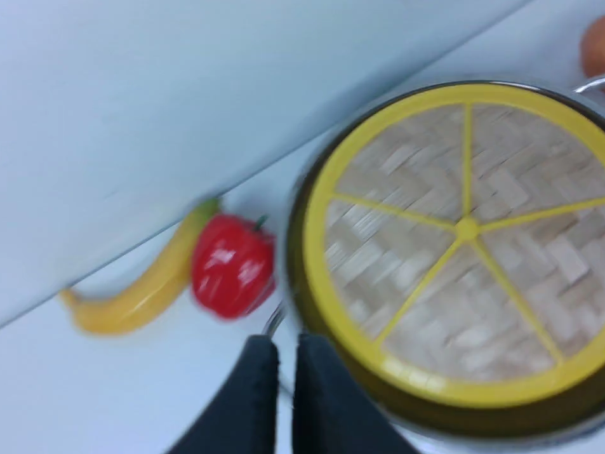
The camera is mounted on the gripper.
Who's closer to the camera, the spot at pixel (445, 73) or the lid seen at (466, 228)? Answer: lid seen at (466, 228)
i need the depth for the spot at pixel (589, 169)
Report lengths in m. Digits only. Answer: 0.404
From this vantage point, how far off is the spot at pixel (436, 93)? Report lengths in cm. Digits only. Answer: 43.1
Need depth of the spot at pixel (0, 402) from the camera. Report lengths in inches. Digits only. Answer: 20.5
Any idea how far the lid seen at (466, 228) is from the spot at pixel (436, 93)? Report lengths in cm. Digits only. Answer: 10.5
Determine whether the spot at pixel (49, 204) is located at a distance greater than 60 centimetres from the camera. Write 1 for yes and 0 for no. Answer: 0
